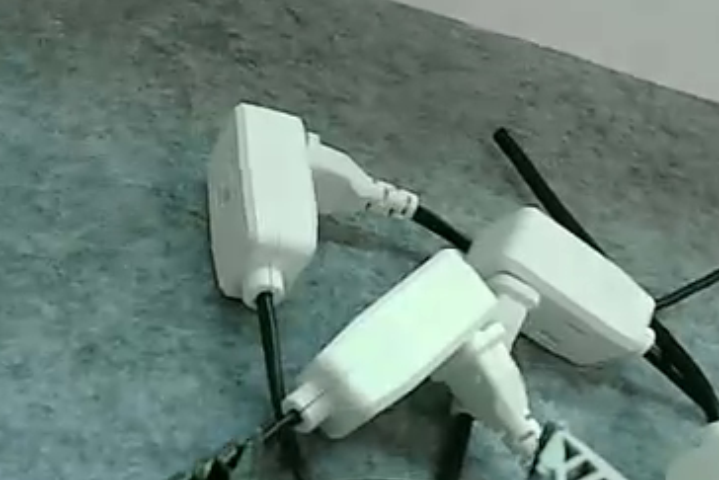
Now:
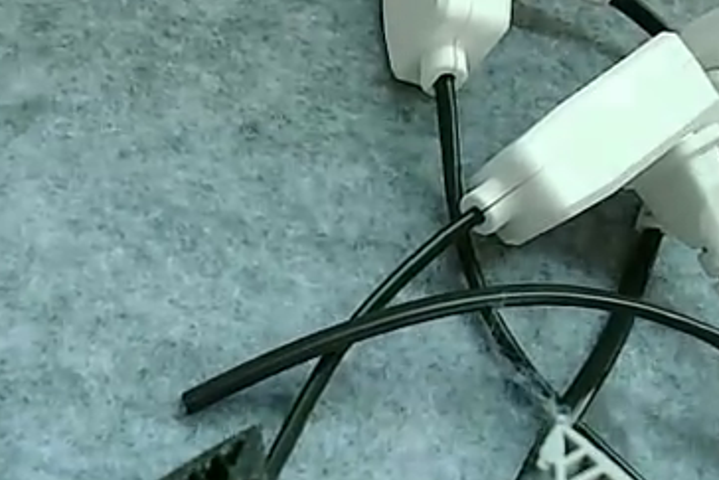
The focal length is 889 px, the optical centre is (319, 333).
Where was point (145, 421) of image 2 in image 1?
out of view
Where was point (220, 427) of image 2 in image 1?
out of view
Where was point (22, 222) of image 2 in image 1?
out of view
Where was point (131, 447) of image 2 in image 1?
out of view
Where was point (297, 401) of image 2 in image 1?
out of view
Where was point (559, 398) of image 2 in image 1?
out of view
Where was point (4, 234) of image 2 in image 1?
out of view
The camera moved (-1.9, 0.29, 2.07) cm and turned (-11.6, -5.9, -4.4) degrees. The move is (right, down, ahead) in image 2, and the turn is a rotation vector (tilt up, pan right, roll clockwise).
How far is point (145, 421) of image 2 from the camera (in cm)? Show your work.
Match in image 1: out of view, so can't triangulate
Depth ≈ 18.0 cm
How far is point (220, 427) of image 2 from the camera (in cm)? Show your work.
Match in image 1: out of view, so can't triangulate
Depth ≈ 18.3 cm
